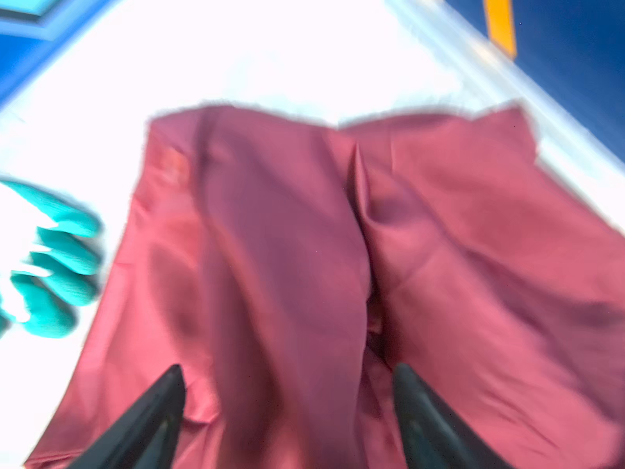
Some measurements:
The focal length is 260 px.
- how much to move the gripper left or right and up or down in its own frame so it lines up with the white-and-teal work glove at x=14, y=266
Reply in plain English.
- The gripper should go 22.3 centimetres left and 3.7 centimetres down.
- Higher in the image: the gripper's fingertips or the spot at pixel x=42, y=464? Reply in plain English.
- In the image, the gripper's fingertips appear higher than the spot at pixel x=42, y=464.
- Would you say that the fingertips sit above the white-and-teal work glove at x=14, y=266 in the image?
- No.
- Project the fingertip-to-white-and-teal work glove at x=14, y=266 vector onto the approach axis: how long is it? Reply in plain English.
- 12.0 centimetres forward.
